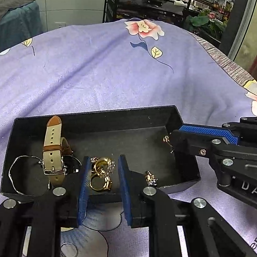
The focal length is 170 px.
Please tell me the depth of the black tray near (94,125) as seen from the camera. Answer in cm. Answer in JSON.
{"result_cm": 19.9}
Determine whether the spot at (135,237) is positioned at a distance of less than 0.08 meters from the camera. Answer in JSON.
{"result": false}
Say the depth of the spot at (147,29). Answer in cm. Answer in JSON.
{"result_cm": 43.1}
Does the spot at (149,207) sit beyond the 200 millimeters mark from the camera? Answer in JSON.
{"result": false}
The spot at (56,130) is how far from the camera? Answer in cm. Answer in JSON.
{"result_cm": 14.9}
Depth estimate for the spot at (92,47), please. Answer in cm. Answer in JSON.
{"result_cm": 28.9}
